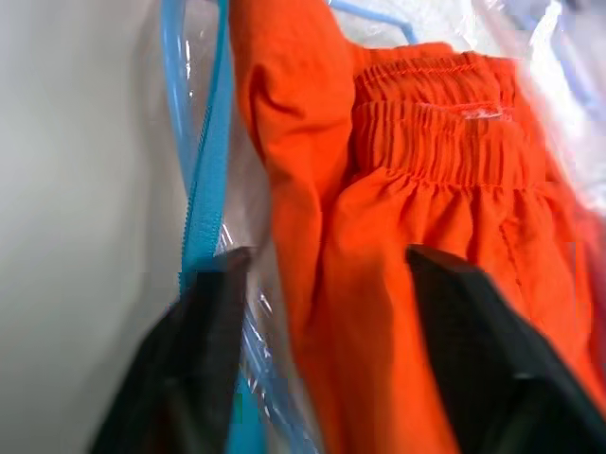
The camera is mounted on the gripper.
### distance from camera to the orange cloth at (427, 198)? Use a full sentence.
Seen from the camera, the orange cloth at (427, 198) lies at a depth of 137mm.

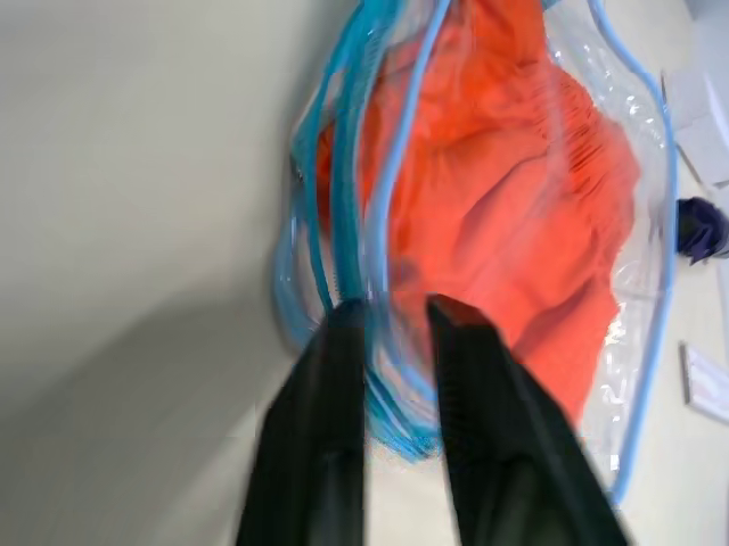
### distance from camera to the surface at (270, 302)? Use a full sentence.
Seen from the camera, the surface at (270, 302) lies at a depth of 124mm.

